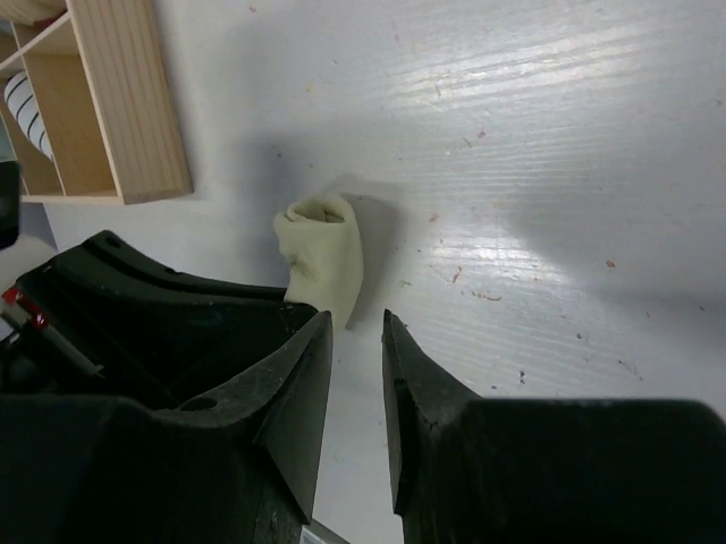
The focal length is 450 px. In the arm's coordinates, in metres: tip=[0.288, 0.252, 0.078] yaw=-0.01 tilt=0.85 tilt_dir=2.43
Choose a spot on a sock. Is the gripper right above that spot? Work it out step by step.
Sock: at (326, 255)
Where the gripper would land: (462, 270)
Offset right in the image ≈ -0.054 m
Offset up in the image ≈ 0.002 m
Image right, in the arm's axes = (cos(yaw), sin(yaw)) = (cos(-0.01), sin(-0.01)) = (1.000, -0.010)
Image up, in the arm's axes = (-sin(yaw), cos(yaw)) = (0.010, 1.000)
Move = offset right × image right + offset up × image up = -0.054 × (1.000, -0.010) + 0.002 × (0.010, 1.000) = (-0.054, 0.003) m
New position = tip + move = (0.288, 0.252) + (-0.054, 0.003) = (0.234, 0.255) m
Length of the move = √((-0.054)² + 0.003²) = 0.054 m
Lined up (within 0.02 m)? 0.054 ≥ 0.02, so no
